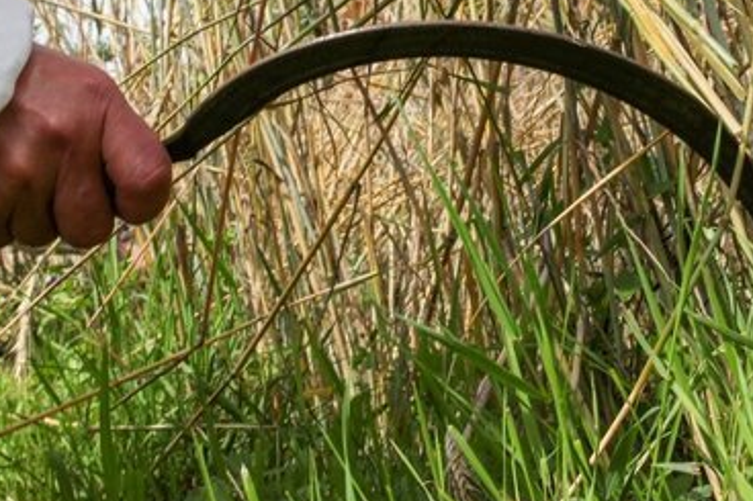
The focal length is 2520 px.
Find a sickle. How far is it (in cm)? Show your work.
Location: (502, 50)
Endpoints: (219, 86), (735, 135)
Size in the image = sqrt((735 - 219)^2 + (135 - 86)^2) = 518 px
True size ≈ 30.4 cm
Distance from the camera = focal length * true size / size in the image = 2520 * 30.4 / 518 = 147.9 cm
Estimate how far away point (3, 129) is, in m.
1.317
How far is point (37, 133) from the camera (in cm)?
131.7
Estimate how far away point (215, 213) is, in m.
2.022
